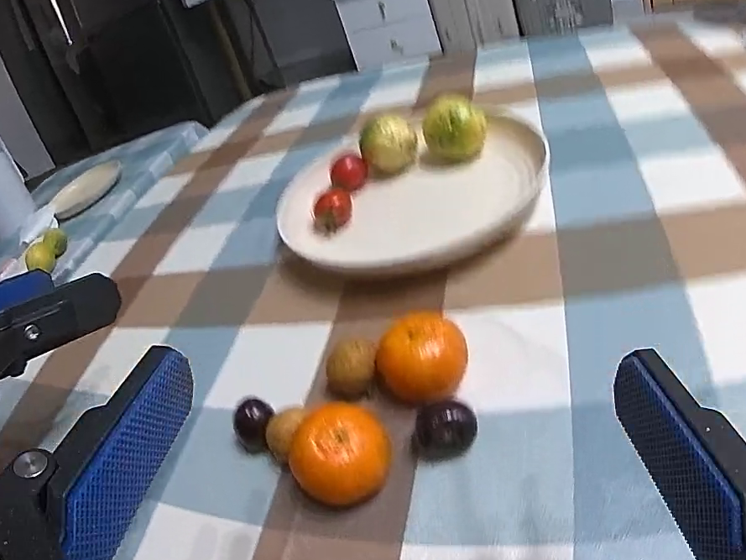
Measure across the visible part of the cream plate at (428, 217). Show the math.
Real size ~ 19.1 cm
Edge pixels: (278, 229), (546, 171)
Size in pixels = sqrt((546 - 278)**2 + (229 - 171)**2) = 274 px
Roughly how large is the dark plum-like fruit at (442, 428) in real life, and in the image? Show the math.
Real size ~ 2.6 cm
Edge pixels: (414, 428), (477, 428)
Size in pixels = 477 - 414 = 63 px
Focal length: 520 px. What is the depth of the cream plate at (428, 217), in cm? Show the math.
Distance = focal length * real size / size in pixels = 520 * 19.1 / 274 = 36.2 cm
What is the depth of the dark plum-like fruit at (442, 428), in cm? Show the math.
Distance = focal length * real size / size in pixels = 520 * 2.6 / 63 = 21.5 cm
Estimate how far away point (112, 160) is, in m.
1.057
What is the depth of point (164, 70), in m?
2.081
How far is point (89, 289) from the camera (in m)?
0.157
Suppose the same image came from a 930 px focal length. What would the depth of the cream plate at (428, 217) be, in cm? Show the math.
Distance = focal length * real size / size in pixels = 930 * 19.1 / 274 = 64.8 cm
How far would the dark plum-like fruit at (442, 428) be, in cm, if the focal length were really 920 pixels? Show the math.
Distance = focal length * real size / size in pixels = 920 * 2.6 / 63 = 38.0 cm
